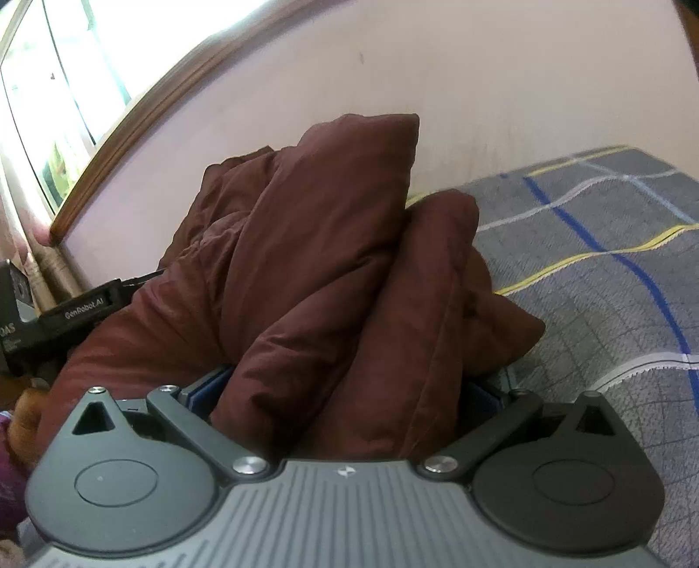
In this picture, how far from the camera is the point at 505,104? About 37.3 cm.
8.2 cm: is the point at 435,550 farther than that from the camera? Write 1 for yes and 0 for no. 0
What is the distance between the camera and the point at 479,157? About 42.1 cm.
